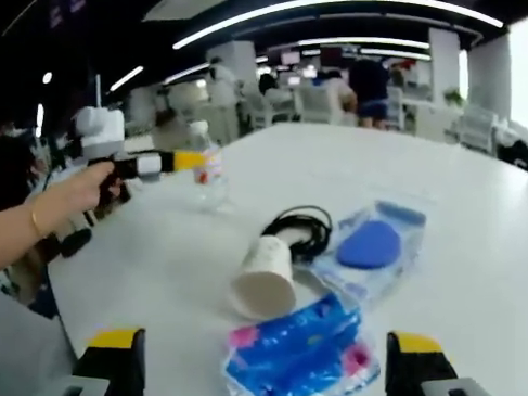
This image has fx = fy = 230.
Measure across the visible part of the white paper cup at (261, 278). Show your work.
Actual span ≈ 9.0 cm
Edges: (257, 239), (266, 319)
Span in the image = √((266 - 257)² + (319 - 239)²) = 81 px
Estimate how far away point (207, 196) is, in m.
0.427
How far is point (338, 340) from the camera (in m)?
0.181
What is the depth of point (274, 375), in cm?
17.1
